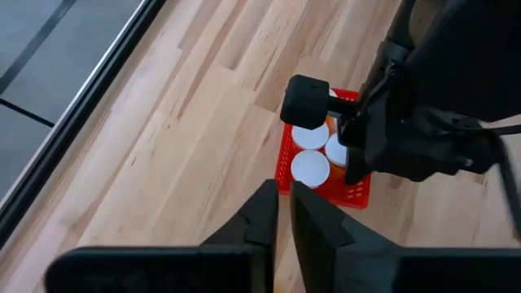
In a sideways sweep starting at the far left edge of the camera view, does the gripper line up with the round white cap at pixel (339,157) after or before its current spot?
after
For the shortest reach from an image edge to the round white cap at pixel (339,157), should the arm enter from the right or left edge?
right
